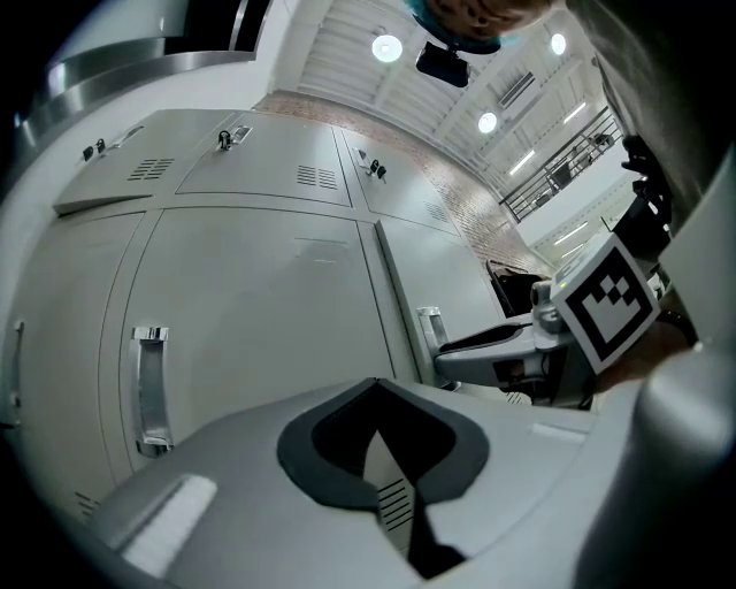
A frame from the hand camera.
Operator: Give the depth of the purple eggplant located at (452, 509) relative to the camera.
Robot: I can't see the purple eggplant here.
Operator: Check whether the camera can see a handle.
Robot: Yes
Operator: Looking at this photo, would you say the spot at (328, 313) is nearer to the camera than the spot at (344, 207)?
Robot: Yes
